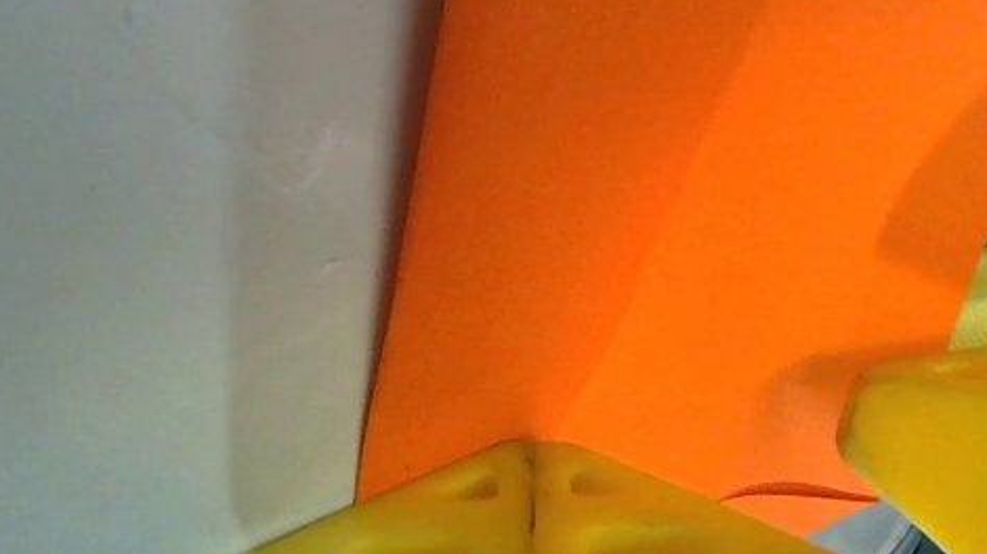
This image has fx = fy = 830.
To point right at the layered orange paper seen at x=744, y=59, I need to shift 2.1 centimeters to the right and 4.6 centimeters up.
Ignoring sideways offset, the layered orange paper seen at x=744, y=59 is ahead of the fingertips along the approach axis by 1.3 centimeters.
